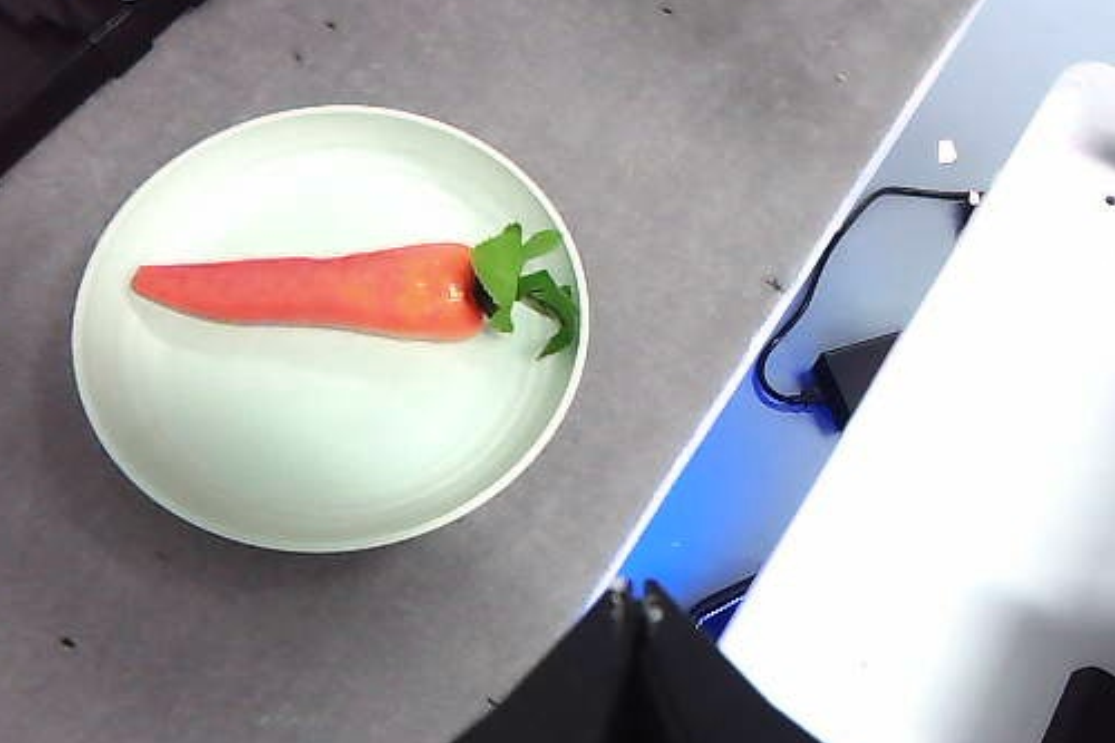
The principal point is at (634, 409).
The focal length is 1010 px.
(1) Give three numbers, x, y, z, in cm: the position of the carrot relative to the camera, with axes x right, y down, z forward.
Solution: -12.6, -4.8, 40.3
